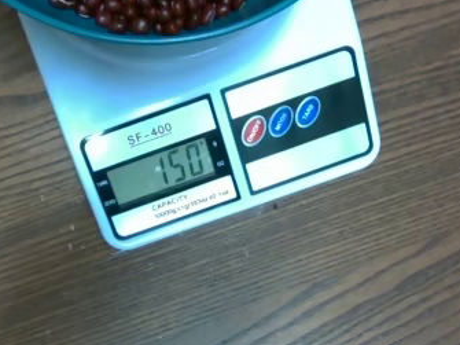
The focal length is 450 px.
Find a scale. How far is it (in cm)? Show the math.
Location: (212, 124)
Edges: (65, 135), (363, 53)
Span in pixels = √((363 - 65)² + (135 - 53)²) = 309 px
Physical span ≈ 15.2 cm
Depth = focal length · physical span / span in pixels = 450 · 15.2 / 309 = 22.1 cm
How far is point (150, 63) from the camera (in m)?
0.213
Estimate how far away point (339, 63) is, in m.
0.219
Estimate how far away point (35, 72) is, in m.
0.234
